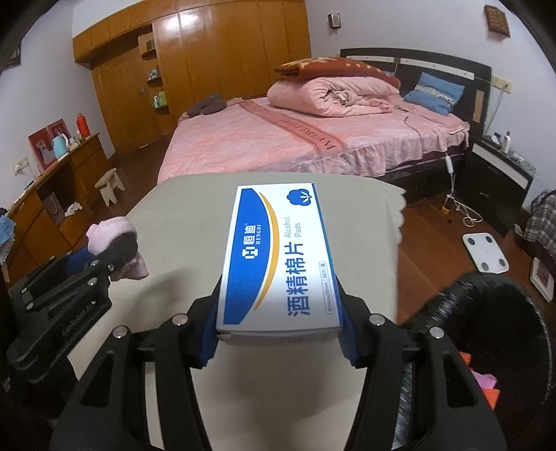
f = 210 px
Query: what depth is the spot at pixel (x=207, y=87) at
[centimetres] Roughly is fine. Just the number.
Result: 243
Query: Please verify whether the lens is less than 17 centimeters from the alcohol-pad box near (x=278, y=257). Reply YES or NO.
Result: YES.
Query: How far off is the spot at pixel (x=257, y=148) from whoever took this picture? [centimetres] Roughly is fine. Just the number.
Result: 75
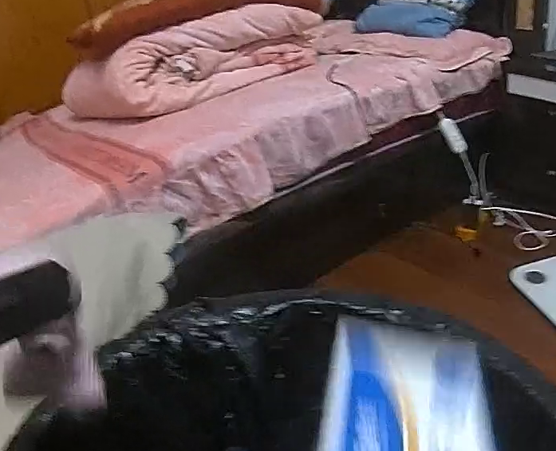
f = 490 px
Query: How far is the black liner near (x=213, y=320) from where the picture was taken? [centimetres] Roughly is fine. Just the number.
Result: 30
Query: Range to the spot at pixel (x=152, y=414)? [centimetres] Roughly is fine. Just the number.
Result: 29
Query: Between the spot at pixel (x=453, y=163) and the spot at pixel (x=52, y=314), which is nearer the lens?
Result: spot at pixel (x=52, y=314)
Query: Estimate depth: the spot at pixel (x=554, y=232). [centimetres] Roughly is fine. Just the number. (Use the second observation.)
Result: 123
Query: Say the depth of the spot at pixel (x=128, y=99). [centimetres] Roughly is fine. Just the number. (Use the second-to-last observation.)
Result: 232
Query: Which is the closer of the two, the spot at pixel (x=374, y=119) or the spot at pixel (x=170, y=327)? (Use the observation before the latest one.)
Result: spot at pixel (x=170, y=327)
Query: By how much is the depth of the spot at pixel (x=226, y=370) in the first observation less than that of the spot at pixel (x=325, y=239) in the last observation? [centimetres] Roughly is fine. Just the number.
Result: 104
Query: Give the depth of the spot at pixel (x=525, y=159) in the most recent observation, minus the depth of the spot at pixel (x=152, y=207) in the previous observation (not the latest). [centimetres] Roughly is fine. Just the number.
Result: 89
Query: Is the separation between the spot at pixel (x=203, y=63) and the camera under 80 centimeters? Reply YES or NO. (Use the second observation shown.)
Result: NO.
